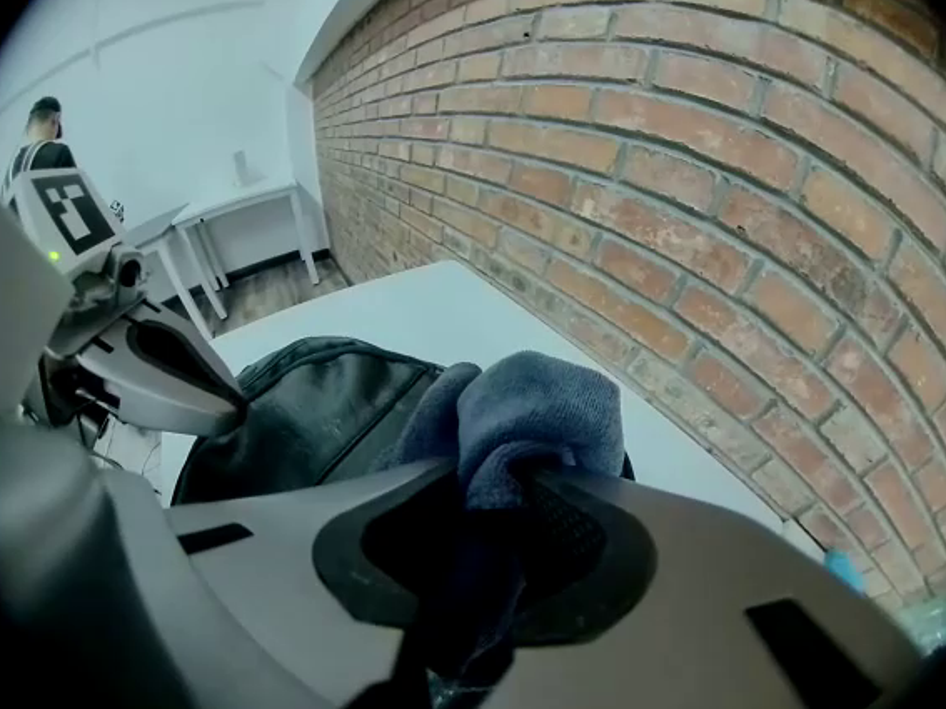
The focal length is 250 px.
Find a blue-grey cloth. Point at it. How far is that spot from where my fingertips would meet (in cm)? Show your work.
Where the fingertips would meet: pixel (469, 451), depth ~ 10.7 cm
Blue-grey cloth: pixel (539, 407), depth ~ 9.3 cm
Forward = object depth - fingertip depth = 9.3 - 10.7 = -1.4 cm
Right of the fingertips ~ 2.8 cm
Down from the fingertips ~ -2.5 cm
Total distance = sqrt(forward**2 + right**2 + down**2) = sqrt((-1.4)**2 + 2.8**2 + (-2.5)**2) = 4.0 cm
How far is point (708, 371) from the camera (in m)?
0.251
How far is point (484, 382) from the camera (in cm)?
10.4
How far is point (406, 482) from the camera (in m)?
0.078
